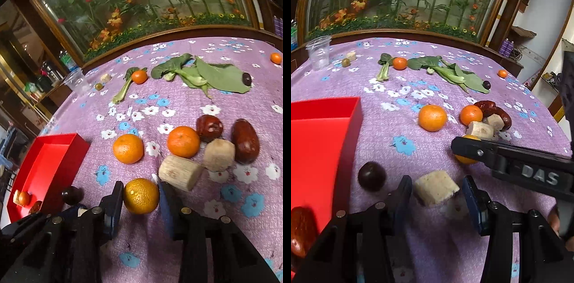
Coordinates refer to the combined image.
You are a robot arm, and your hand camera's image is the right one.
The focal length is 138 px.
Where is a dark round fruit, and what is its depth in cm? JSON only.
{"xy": [371, 176], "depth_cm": 10.4}
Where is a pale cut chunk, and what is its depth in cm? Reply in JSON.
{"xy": [435, 190], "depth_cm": 10.7}
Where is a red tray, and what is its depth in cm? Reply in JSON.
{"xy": [355, 117], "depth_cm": 12.9}
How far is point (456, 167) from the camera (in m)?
0.152
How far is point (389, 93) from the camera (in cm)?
20.8
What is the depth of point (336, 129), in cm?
13.9
